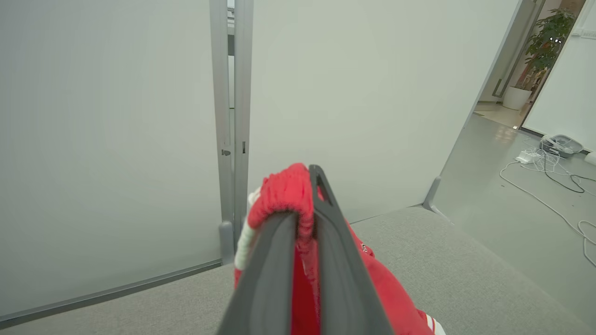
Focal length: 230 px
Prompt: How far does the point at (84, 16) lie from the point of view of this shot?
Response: Maybe 14.4 inches.

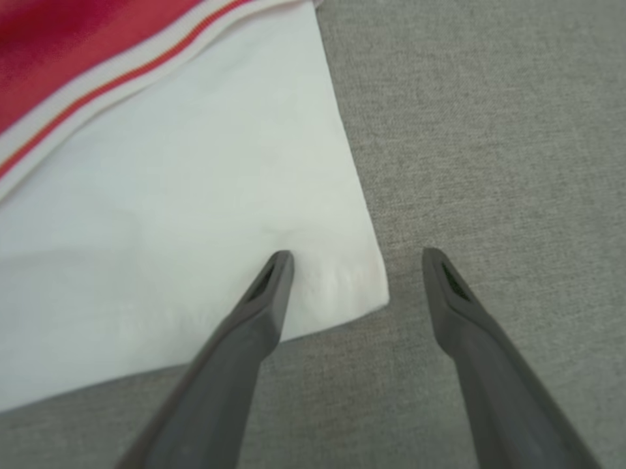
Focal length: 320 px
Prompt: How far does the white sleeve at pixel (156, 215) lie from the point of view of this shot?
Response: Maybe 4.2 inches.

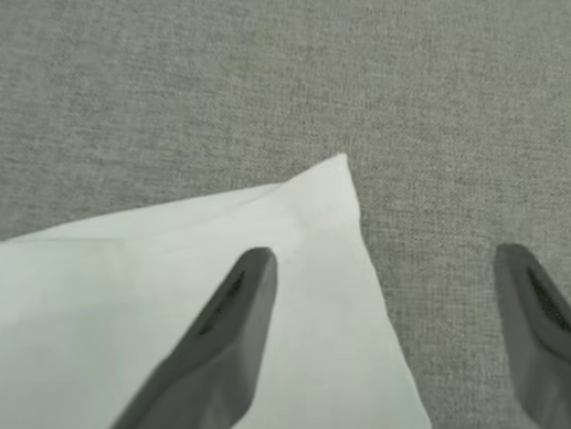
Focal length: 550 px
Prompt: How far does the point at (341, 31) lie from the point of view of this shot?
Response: Maybe 6.7 inches.

